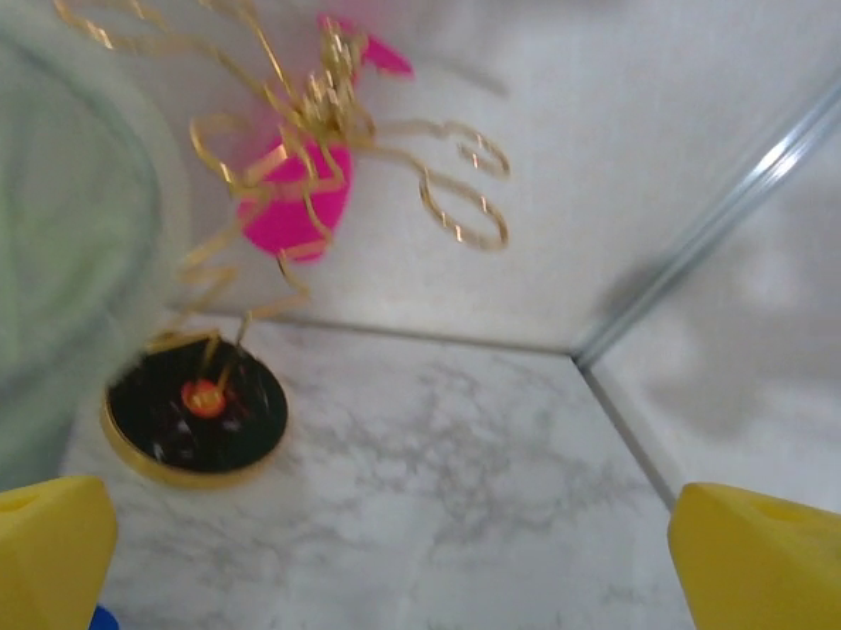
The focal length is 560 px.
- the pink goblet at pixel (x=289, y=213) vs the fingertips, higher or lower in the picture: higher
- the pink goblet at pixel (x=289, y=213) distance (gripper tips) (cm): 36.2
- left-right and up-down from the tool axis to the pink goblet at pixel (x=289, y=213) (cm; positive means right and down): -8.2, 5.4
